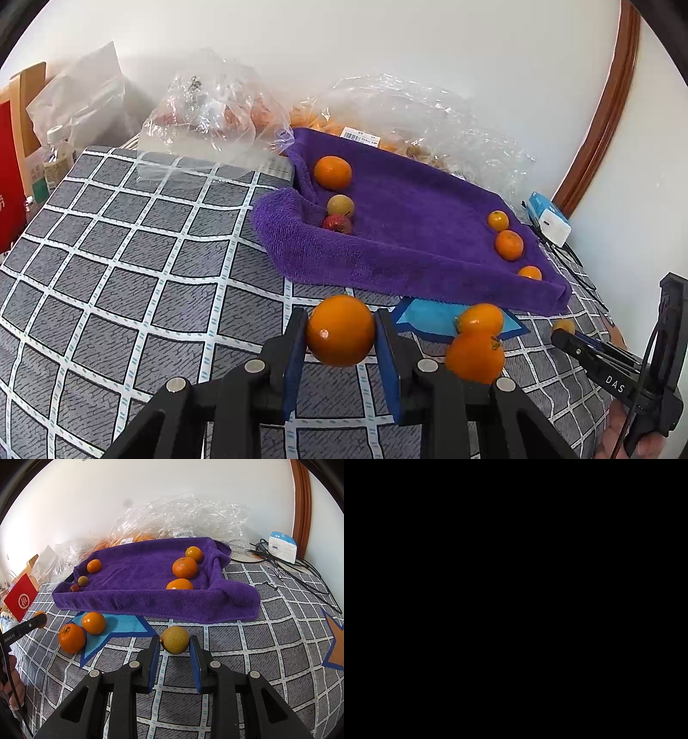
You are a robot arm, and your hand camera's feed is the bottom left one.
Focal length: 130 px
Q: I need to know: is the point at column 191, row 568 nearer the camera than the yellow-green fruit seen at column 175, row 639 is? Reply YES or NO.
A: NO.
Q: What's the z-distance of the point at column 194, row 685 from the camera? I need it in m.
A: 0.11
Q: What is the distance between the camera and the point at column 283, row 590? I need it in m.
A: 0.17
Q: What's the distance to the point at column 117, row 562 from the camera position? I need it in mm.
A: 310
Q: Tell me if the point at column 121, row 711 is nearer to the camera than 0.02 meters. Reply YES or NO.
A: NO.
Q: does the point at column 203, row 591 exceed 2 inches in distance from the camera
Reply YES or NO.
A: YES.
